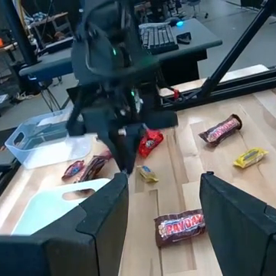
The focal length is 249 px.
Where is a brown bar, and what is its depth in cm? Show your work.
Location: (180, 224)
Endpoints: (177, 213), (182, 240)
Span in the image = √((182 − 177)² + (240 − 213)²) = 27 px
Real span ≈ 3.6 cm
Distance from the camera = focal length × real span ÷ span in the image = 249 × 3.6 ÷ 27 = 33.2 cm
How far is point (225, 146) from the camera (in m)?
0.49
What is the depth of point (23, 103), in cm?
398.6
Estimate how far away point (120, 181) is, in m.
0.10
